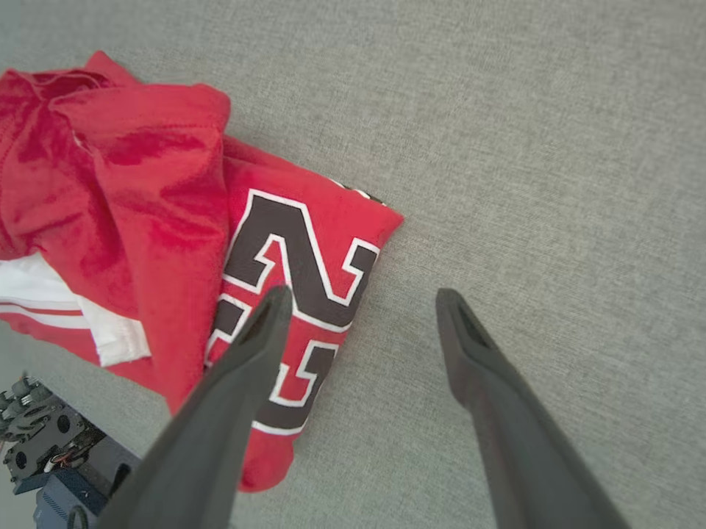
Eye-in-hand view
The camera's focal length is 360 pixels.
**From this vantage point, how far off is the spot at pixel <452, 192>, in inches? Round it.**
7 in

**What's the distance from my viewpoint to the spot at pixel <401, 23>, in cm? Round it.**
18 cm

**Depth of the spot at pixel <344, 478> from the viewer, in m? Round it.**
0.18 m

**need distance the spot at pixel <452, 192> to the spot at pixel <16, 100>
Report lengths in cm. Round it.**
21 cm

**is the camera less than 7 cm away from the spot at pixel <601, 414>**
No

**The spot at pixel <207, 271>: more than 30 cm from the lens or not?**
No

